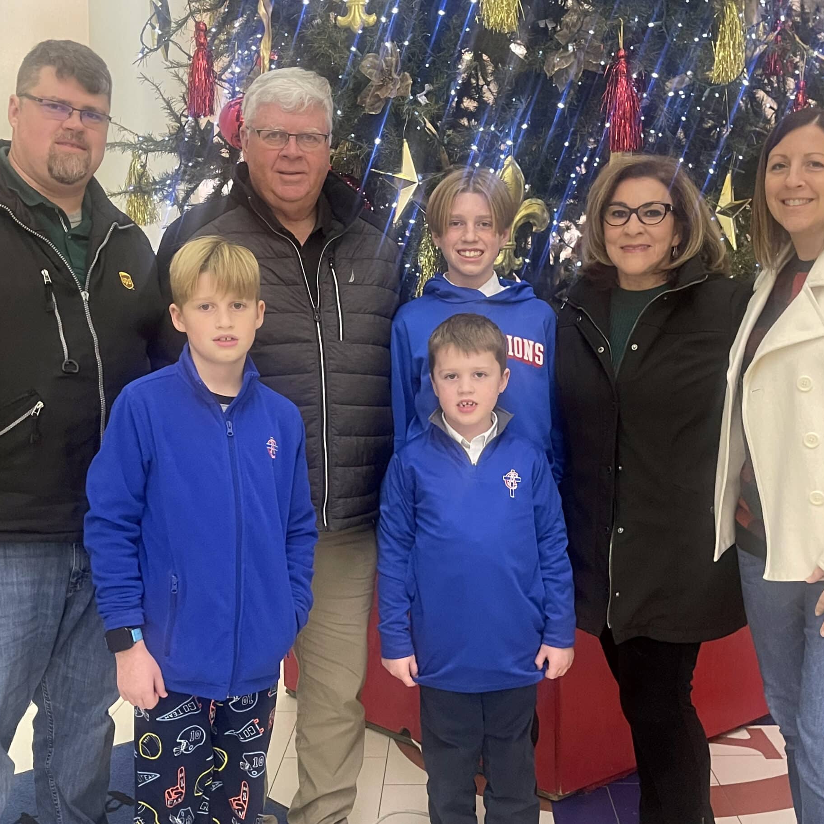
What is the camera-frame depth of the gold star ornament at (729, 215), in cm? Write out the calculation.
Edges: (731, 170), (736, 250)
Real span across the line of sight ≈ 24.3 cm
Span in the image = √((736 - 731)² + (250 - 170)²) = 80 px
Focal length ≈ 740 px
Depth = focal length × real span / span in the image = 740 × 24.3 / 80 = 224.8 cm
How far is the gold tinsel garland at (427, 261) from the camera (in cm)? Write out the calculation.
Edges: (425, 225), (419, 295)
Real span across the line of sight ≈ 21.8 cm
Span in the image = √((425 - 419)² + (295 - 225)²) = 70 px
Depth = focal length × real span / span in the image = 740 × 21.8 / 70 = 230.5 cm
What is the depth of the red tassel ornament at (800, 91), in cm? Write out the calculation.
Edges: (799, 75), (800, 110)
Real span across the line of sight ≈ 11.3 cm
Span in the image = √((800 - 799)² + (110 - 75)²) = 35 px
Depth = focal length × real span / span in the image = 740 × 11.3 / 35 = 238.9 cm
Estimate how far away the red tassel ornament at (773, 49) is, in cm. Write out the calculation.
Edges: (776, 26), (776, 77)
Real span across the line of sight ≈ 16.2 cm
Span in the image = 77 - 26 = 51 px
Depth = focal length × real span / span in the image = 740 × 16.2 / 51 = 235.1 cm
